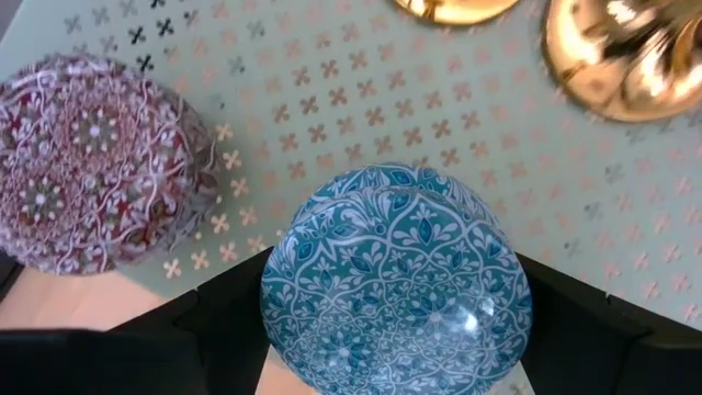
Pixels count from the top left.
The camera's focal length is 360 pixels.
How far does the surface at (199, 96) lie from the point of view of this shot, in centimetres? Format: JSON
Answer:
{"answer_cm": 13.5}
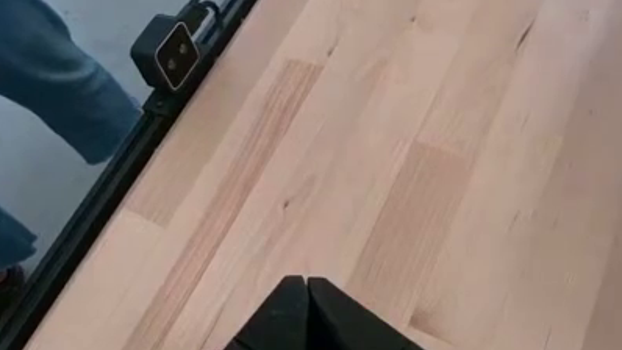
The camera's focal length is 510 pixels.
How far does the surface at (569, 211) lie from the point of view of this shot, in centimetres? Format: JSON
Answer:
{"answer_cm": 35.1}
